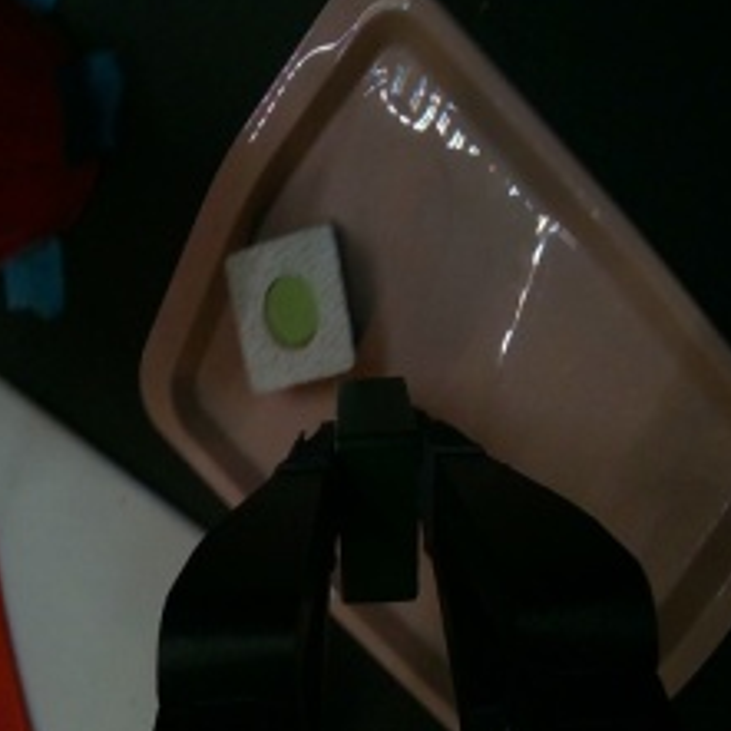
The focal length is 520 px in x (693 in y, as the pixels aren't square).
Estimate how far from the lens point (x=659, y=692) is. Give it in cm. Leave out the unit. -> 7.0
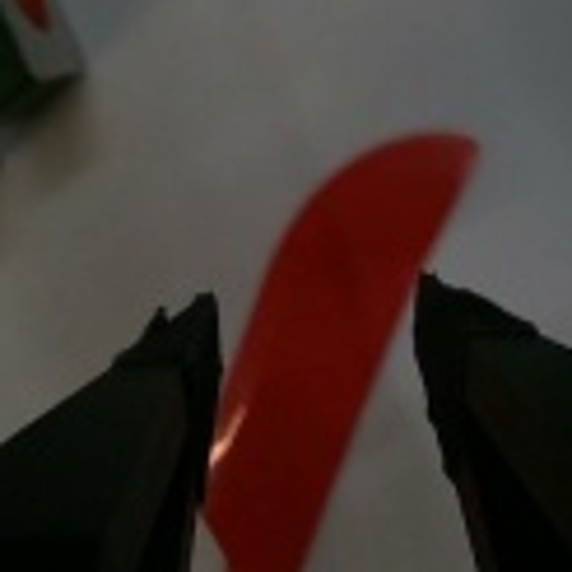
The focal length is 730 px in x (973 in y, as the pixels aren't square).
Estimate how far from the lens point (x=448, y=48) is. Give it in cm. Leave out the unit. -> 18.5
